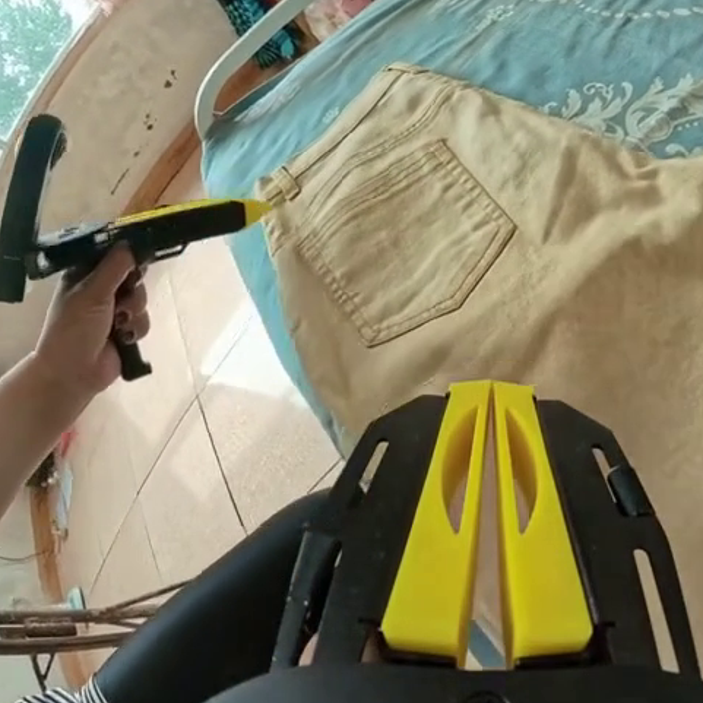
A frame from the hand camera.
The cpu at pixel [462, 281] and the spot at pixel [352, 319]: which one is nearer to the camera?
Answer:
I don't see any cpu in this image.
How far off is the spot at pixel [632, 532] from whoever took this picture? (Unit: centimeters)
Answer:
approximately 5.9 centimeters
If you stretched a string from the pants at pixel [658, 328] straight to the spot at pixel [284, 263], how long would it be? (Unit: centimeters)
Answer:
approximately 26.9 centimeters
